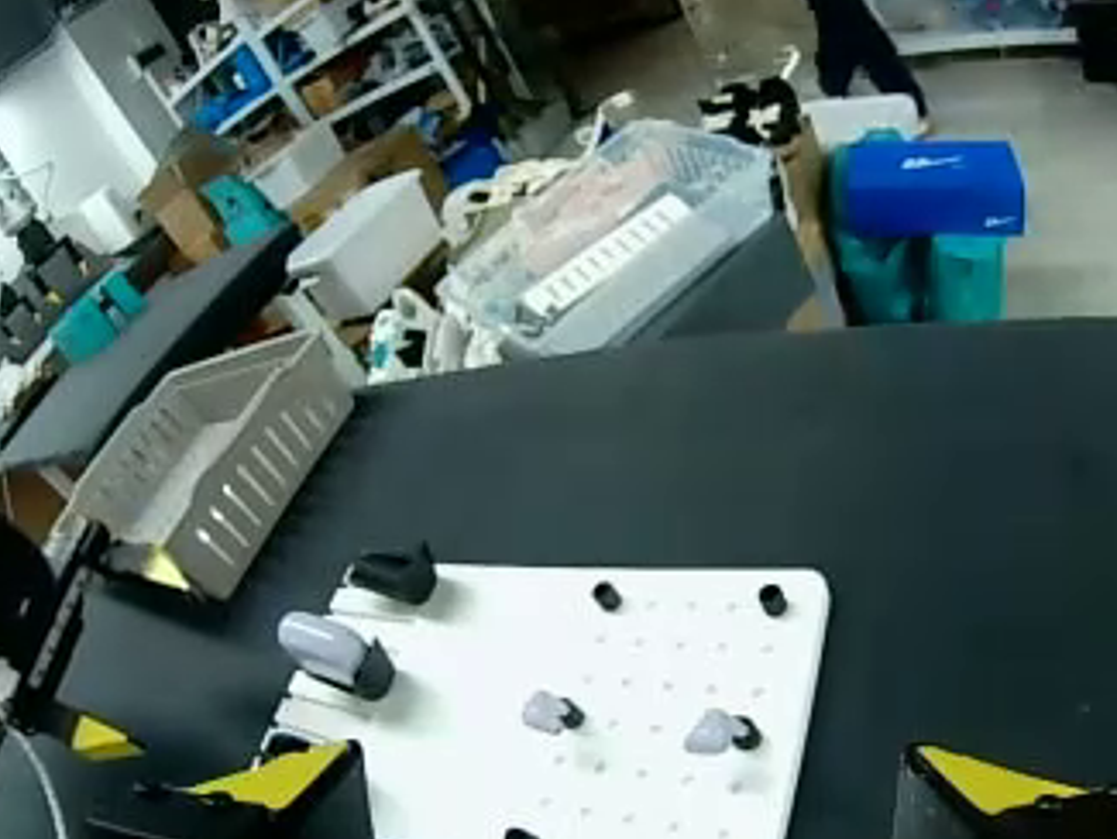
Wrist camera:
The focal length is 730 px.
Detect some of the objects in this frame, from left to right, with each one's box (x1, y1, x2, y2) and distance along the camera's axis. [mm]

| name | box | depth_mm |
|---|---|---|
| beige plastic basket | [69, 334, 354, 598] | 477 |
| cardboard box | [141, 131, 241, 261] | 2813 |
| gray plastic peg | [278, 612, 395, 701] | 323 |
| cardboard box | [289, 127, 447, 234] | 2726 |
| clear plastic bin | [440, 120, 777, 358] | 846 |
| gray plastic peg | [522, 691, 584, 736] | 273 |
| blue box | [832, 138, 1024, 237] | 1135 |

